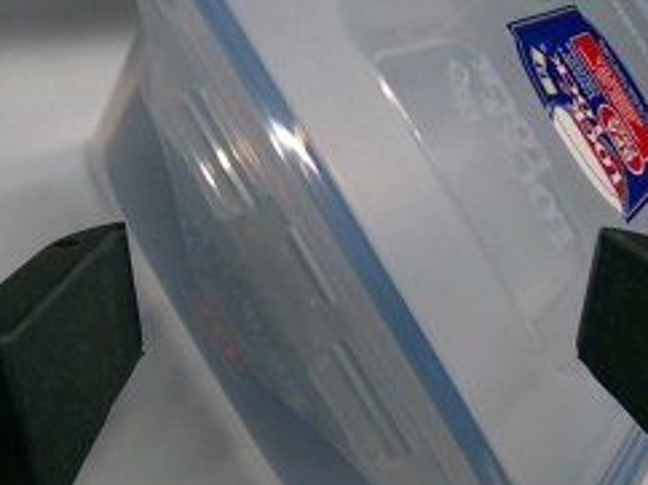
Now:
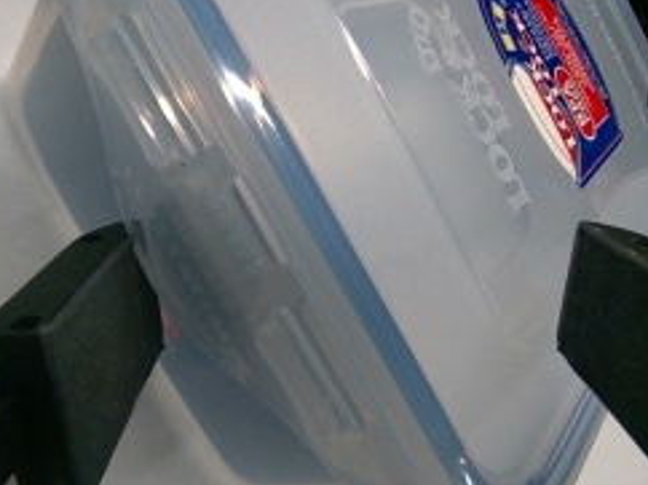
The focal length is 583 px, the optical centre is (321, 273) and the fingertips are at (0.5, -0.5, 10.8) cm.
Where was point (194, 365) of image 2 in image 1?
[257, 397]
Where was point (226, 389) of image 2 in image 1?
[287, 420]
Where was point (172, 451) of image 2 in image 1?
[236, 476]
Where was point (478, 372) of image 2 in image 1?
[524, 405]
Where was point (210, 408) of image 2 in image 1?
[272, 437]
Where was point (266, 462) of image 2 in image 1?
out of view
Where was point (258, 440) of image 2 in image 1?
[318, 468]
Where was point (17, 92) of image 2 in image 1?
[100, 149]
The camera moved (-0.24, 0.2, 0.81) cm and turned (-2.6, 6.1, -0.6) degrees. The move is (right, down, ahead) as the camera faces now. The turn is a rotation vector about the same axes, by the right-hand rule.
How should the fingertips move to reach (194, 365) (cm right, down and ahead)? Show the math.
In image 1: (257, 397)
Lens distortion: small
Corrected for the turn = (257, 397) rotated by (2.6, -6.1, 0.6) degrees = (193, 370)
Parallax in y = 370 - 365 = 5 px, too small to triangulate
Estimated depth ≈ 11.6 cm
Right of the camera = (x - centre x) × depth / focal length = (194 - 321) × 11.6 / 583 = -2.5 cm
Down from the camera = (y - centre y) × depth / focal length = (365 - 273) × 11.6 / 583 = 1.8 cm
Offset = (right, down, depth) - fingertips = (-2.5, 1.8, 11.6) - (0.5, -0.5, 10.8) = (-3.0, 2.3, 0.8) cm
Between the fingers? no
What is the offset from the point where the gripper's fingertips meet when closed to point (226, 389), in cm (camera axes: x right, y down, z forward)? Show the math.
In image 1: (287, 420)
Lens distortion: small
Corrected for the turn = (287, 420) rotated by (2.6, -6.1, 0.6) degrees = (223, 393)
Parallax in y = 393 - 389 = 4 px, too small to triangulate
Estimated depth ≈ 11.5 cm
Right of the camera = (x - centre x) × depth / focal length = (226 - 321) × 11.5 / 583 = -1.9 cm
Down from the camera = (y - centre y) × depth / focal length = (389 - 273) × 11.5 / 583 = 2.3 cm
Offset = (right, down, depth) - fingertips = (-1.9, 2.3, 11.5) - (0.5, -0.5, 10.8) = (-2.4, 2.8, 0.7) cm
Between the fingers? no
